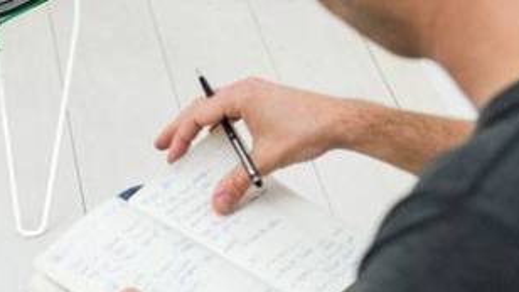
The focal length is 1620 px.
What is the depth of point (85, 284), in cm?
140.1
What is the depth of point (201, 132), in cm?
152.7
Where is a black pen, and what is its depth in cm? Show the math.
Location: (235, 139)
Edges: (197, 73), (260, 186)
Apparent size = √((260 − 197)² + (186 − 73)²) = 129 px
Physical size ≈ 11.5 cm
Distance from the camera = focal length × physical size / apparent size = 1620 × 11.5 / 129 = 144.4 cm
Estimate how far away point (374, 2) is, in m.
1.103
